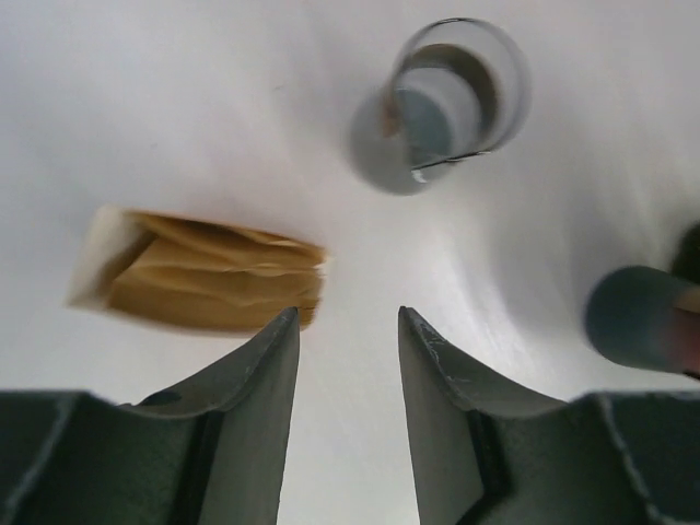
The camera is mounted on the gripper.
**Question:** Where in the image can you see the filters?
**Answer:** (208, 275)

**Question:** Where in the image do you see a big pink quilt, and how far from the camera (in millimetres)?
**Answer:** I can't spot any big pink quilt.

